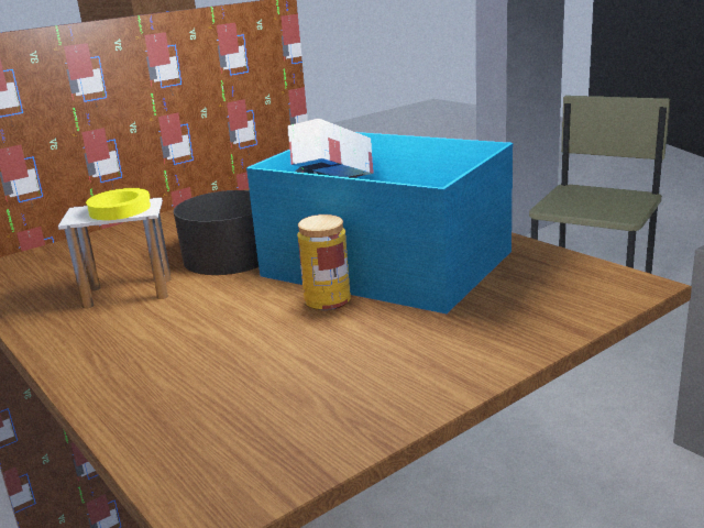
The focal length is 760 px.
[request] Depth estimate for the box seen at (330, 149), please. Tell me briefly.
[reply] Close to 1.39 m.
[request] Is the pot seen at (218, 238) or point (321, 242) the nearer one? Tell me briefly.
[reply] point (321, 242)
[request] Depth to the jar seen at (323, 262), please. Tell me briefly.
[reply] The jar seen at (323, 262) sits about 1.28 m away.
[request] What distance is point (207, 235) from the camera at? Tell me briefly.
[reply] Its depth is about 1.47 m.
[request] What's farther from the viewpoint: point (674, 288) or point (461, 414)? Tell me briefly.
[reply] Point (674, 288) is further.
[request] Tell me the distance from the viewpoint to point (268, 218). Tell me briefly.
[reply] Approximately 1.41 m.
